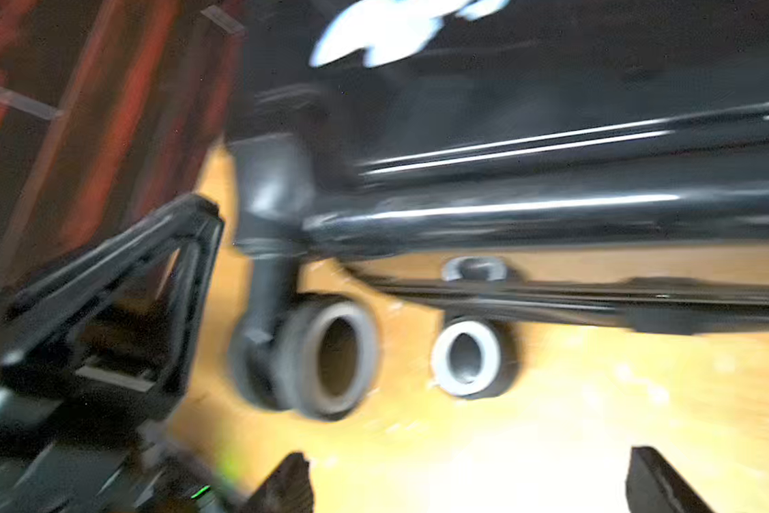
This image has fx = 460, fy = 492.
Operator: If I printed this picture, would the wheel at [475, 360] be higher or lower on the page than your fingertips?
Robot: higher
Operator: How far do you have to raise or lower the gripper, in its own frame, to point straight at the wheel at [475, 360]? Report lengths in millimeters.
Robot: down by 156
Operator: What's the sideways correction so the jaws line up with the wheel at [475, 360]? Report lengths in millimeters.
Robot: right by 16
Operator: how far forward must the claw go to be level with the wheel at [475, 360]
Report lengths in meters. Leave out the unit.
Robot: 0.199
